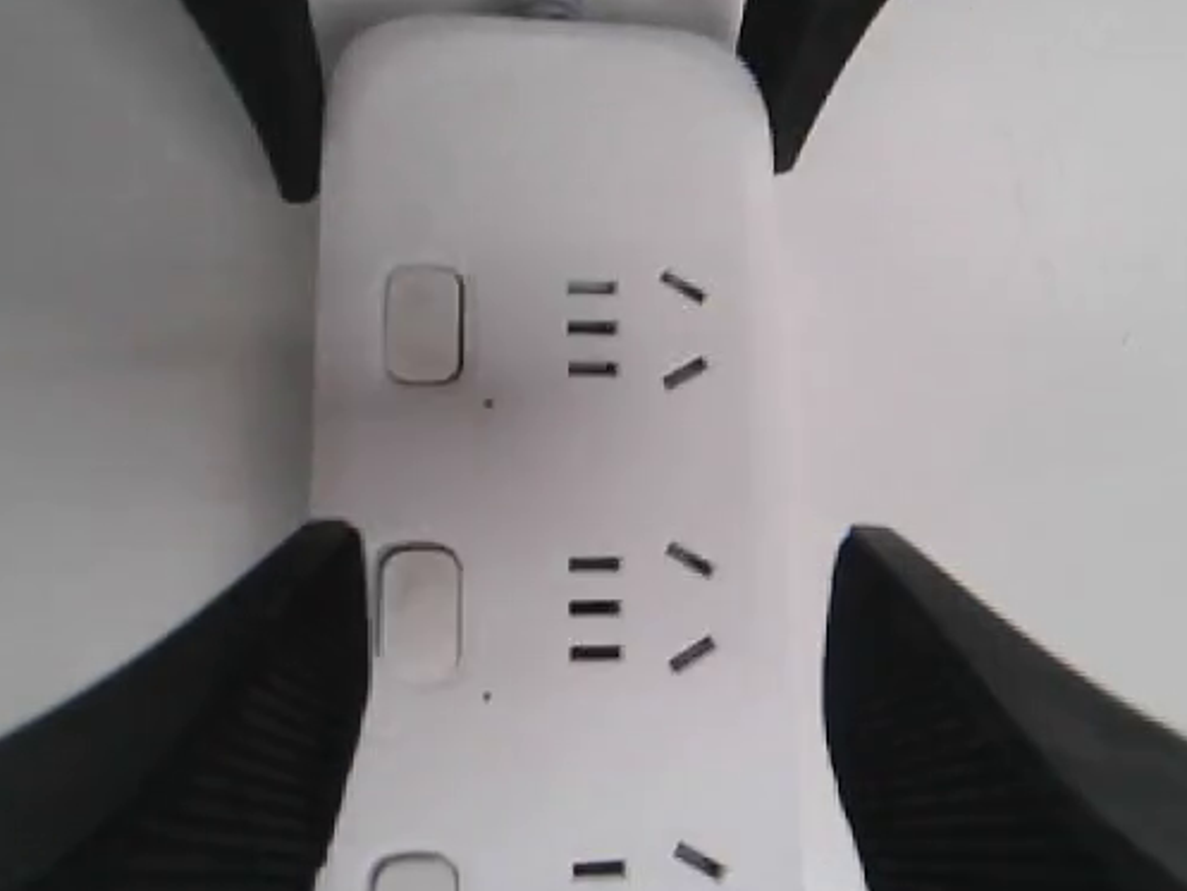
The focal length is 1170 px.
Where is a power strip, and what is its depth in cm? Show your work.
Pixel: (543, 455)
Edges: (314, 490), (772, 490)
Span in pixels = 772 - 314 = 458 px
Physical span ≈ 6.7 cm
Distance from the camera = focal length × physical span / span in pixels = 1170 × 6.7 / 458 = 17.1 cm
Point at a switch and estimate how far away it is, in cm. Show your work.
Pixel: (426, 295)
Edges: (425, 266), (425, 383)
Span in pixels = 383 - 266 = 117 px
Physical span ≈ 1.7 cm
Distance from the camera = focal length × physical span / span in pixels = 1170 × 1.7 / 117 = 17.0 cm
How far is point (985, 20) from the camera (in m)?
0.229
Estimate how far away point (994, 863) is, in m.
0.078
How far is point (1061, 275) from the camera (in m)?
0.220
